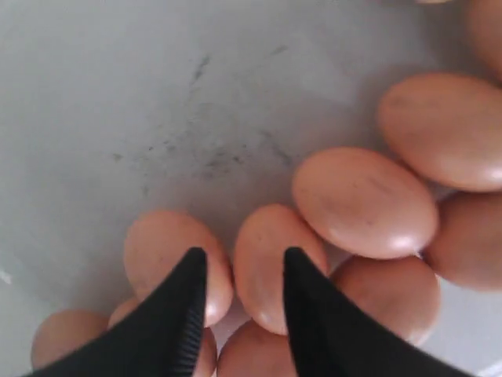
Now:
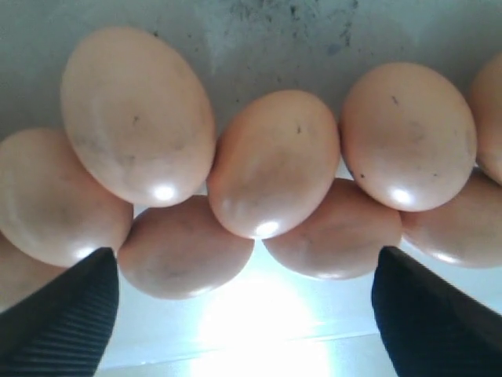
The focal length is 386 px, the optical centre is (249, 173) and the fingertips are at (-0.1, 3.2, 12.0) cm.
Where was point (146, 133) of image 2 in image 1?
[167, 265]
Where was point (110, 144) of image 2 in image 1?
[153, 281]
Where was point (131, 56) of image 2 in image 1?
[151, 227]
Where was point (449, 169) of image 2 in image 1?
[380, 213]
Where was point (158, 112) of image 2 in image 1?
[171, 252]
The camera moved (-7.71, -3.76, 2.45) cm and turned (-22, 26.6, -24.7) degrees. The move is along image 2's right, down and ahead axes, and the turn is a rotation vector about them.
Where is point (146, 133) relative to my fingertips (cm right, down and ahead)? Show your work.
Same point in image 1: (167, 265)
Lens distortion: small
Corrected for the turn = (167, 265) rotated by (22, -26.6, 24.7) degrees = (-62, 20)
Parallax in x = -62 - 146 = -208 px
Pixels from centre = -62 - 249 = -311 px
Depth = (focal length * move right - pixels from centre * move ahead) / parallax = (386 * (-7.71) - (-311) * 2.45) / (-208) = (-2976.06 - (-761.95)) / (-208) = -2214.11 / (-208) = 10.6 cm
Right of the camera = (x - centre x) * depth / focal length = (146 - 249) * 10.6 / 386 = -2.8 cm
Down from the camera = (y - centre y) * depth / focal length = (133 - 173) * 10.6 / 386 = -1.1 cm
From the fingertips = (right, down, depth) - fingertips = (-2.8, -1.1, 10.6) - (-0.1, 3.2, 12.0) = (-2.7, -4.3, -1.4) cm
Would closing now pinch that exact spot? no
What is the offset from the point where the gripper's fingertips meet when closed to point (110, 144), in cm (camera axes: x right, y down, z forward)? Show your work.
Same point in image 1: (153, 281)
Lens distortion: small
Corrected for the turn = (153, 281) rotated by (22, -26.6, 24.7) degrees = (-90, 30)
Parallax in x = -90 - 110 = -200 px
Pixels from centre = -90 - 249 = -339 px
Depth = (focal length * move right - pixels from centre * move ahead) / parallax = (386 * (-7.71) - (-339) * 2.45) / (-200) = (-2976.06 - (-830.55)) / (-200) = -2145.51 / (-200) = 10.7 cm
Right of the camera = (x - centre x) * depth / focal length = (110 - 249) * 10.7 / 386 = -3.9 cm
Down from the camera = (y - centre y) * depth / focal length = (144 - 173) * 10.7 / 386 = -0.8 cm
From the fingertips = (right, down, depth) - fingertips = (-3.9, -0.8, 10.7) - (-0.1, 3.2, 12.0) = (-3.8, -4.0, -1.3) cm
Would closing now pinch that exact spot? no
